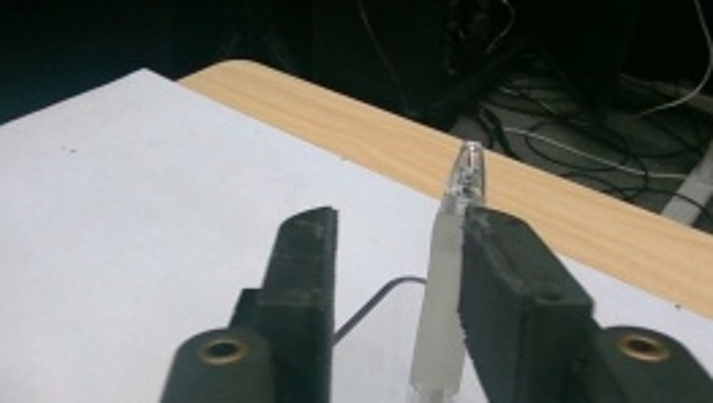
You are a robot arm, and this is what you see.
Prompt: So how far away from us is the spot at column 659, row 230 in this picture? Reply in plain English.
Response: The depth of the spot at column 659, row 230 is 35.2 centimeters.

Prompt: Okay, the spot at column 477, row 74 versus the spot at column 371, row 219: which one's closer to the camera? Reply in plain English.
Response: Checking the spot at column 477, row 74 against the spot at column 371, row 219, the one with less depth is the spot at column 371, row 219.

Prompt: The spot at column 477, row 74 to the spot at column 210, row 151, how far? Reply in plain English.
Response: The spot at column 477, row 74 and the spot at column 210, row 151 are 135.8 centimeters apart.

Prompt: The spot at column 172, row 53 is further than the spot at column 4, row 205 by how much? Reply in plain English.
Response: The extra depth of the spot at column 172, row 53 over the spot at column 4, row 205 is 111.3 centimeters.

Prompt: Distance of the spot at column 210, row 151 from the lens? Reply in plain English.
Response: The spot at column 210, row 151 appears at a camera distance of 37.3 centimeters.

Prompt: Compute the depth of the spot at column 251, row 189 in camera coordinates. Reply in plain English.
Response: The camera is separated from the spot at column 251, row 189 by 34.0 centimeters.

